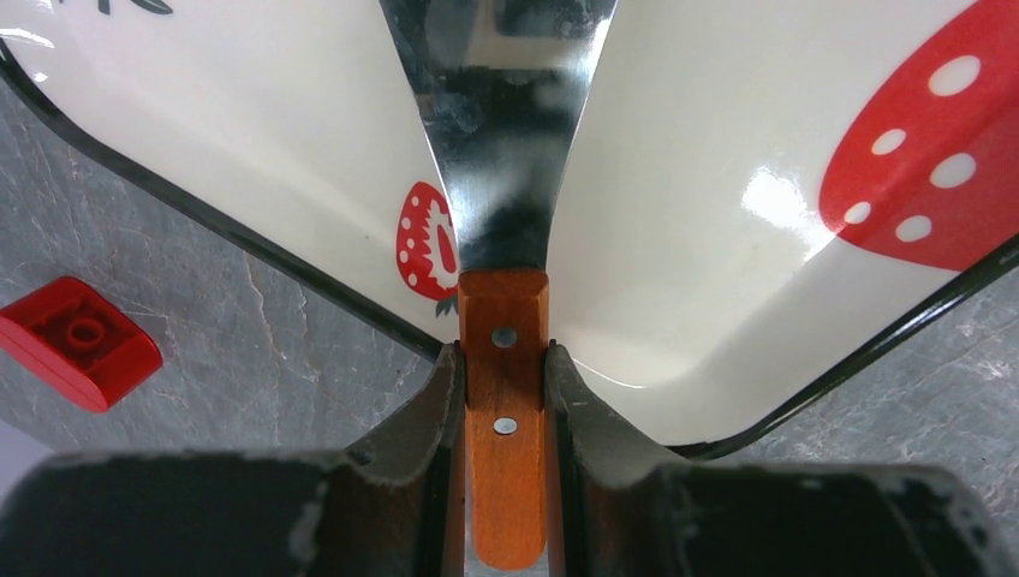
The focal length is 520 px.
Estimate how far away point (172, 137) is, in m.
0.166
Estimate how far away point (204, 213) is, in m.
0.168
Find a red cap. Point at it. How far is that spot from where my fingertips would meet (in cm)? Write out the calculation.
Where the fingertips would meet: pixel (510, 355), depth ≈ 14.9 cm
Red cap: pixel (69, 335), depth ≈ 23.7 cm
Ahead = object depth - fingertip depth = 23.7 - 14.9 = 8.8 cm
Right of the fingertips ≈ -20.5 cm
Down from the fingertips ≈ 0.2 cm
Total distance = √(ahead² + right² + down²) = √(8.8² + (-20.5)² + 0.2²) = 22.3 cm
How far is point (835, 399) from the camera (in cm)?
15.1
